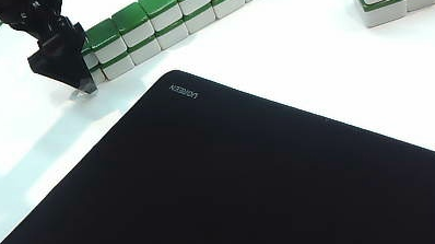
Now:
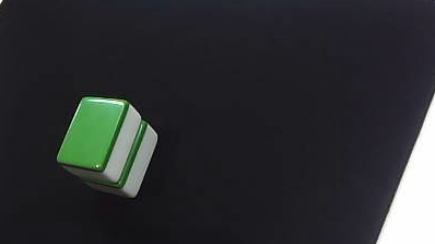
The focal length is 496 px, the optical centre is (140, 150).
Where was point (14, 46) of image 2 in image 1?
[148, 142]
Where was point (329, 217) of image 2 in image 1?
out of view
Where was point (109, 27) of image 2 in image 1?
[248, 149]
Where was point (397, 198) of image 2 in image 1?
out of view
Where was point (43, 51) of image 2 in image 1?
[176, 155]
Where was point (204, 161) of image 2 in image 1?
out of view
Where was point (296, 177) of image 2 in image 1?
out of view
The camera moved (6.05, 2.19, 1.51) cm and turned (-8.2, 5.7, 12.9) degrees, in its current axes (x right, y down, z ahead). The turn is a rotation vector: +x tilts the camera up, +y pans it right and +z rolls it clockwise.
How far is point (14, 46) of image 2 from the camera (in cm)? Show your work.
In image 1: (148, 142)
Lens distortion: small
Without the rotation = (148, 142) rotated by (8.2, -5.7, -12.9) degrees = (89, 75)
Disparity in x = 89 − 14 = 75 px
Pixels from centre = 89 − 140 = -51 px
Depth = (focal length × move right − pixels from centre × move ahead) / disparity = (496 × 6.05 − (-51) × 1.51) / 75 = (3000.8 − (-77.01)) / 75 = 3077.81 / 75 = 41.0 cm
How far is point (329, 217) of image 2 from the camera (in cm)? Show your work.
In image 1: out of view, so can't triangulate
Estimated depth ≈ 24.3 cm
